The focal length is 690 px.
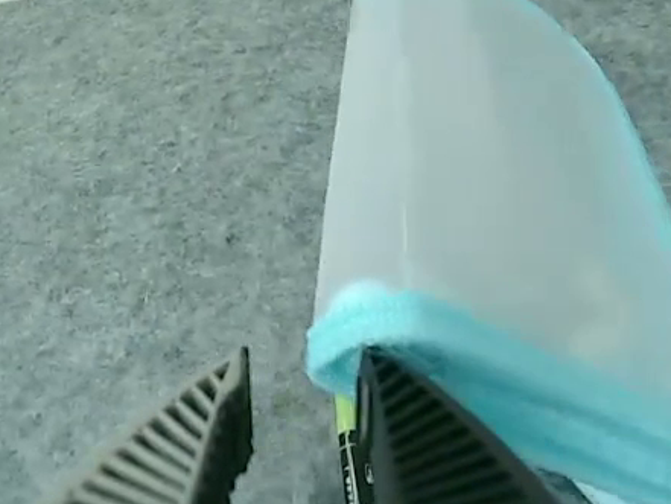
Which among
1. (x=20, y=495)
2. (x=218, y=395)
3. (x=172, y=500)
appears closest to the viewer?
(x=172, y=500)

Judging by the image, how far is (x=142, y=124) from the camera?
11.72 inches

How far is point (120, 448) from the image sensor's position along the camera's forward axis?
9.6 centimetres

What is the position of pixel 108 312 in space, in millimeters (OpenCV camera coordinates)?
(-83, 22, 251)

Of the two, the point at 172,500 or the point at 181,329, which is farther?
the point at 181,329

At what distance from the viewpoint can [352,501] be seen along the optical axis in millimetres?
205

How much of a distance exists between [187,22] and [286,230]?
134mm

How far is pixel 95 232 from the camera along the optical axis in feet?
0.890

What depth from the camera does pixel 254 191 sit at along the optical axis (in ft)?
0.883

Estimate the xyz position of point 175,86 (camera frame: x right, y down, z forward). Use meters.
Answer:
(-0.071, -0.074, 0.307)

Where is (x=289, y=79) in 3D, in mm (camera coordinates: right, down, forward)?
(-20, -74, 297)

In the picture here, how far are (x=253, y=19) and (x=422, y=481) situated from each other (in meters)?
0.273

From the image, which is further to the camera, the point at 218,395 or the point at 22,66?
the point at 22,66

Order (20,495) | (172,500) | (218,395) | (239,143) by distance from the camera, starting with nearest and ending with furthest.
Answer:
1. (172,500)
2. (218,395)
3. (20,495)
4. (239,143)

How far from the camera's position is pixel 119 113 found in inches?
11.93

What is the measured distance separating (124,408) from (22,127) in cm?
15.0

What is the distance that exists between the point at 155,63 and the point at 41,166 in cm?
7.0

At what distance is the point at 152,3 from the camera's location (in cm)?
33.9

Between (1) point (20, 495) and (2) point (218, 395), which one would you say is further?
(1) point (20, 495)

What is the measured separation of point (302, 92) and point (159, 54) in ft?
0.251

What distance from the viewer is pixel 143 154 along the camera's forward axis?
0.288 meters

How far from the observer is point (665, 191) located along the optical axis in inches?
9.47

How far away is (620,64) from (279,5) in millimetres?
153
